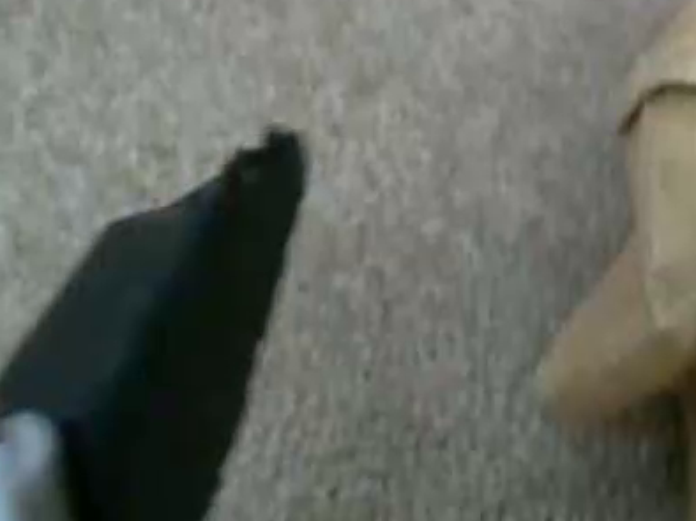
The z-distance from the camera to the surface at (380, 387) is 0.176 metres.
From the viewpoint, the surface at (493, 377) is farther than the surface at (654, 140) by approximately 0.036 metres.
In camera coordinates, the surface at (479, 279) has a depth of 0.184 metres.
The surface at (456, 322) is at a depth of 0.181 metres.
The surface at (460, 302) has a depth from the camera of 0.182 metres.
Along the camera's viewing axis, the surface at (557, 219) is 0.189 metres out.
